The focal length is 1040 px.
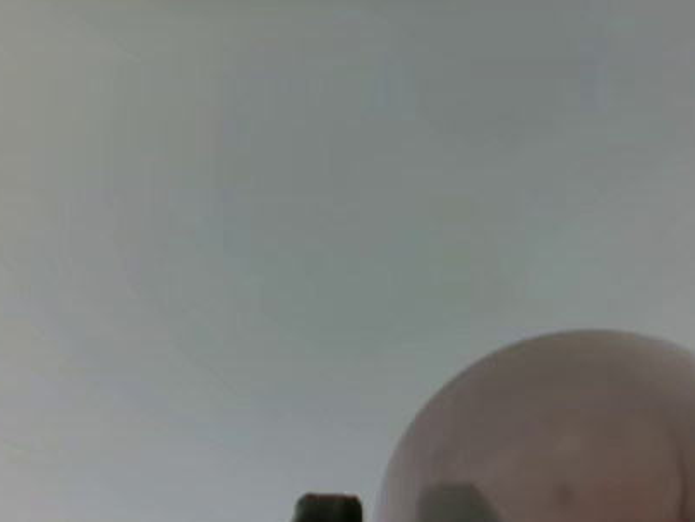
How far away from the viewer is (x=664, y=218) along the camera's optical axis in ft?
0.891

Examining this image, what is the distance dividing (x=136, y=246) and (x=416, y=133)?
0.259ft

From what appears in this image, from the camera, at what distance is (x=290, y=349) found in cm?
27.4

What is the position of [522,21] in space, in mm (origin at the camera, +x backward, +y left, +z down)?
(-272, -46, -62)

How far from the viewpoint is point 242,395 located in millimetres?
274

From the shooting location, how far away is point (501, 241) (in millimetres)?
272

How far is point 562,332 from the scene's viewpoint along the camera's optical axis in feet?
0.890

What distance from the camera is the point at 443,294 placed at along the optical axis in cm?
27.3

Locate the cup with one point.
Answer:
[618,461]

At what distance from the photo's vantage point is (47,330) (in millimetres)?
275

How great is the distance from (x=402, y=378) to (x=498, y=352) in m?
0.026

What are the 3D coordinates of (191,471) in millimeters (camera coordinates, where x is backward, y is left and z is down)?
(-275, 41, 55)

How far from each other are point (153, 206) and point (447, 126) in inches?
3.14

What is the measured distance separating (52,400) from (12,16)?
10.0 cm

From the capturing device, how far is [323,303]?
274 mm
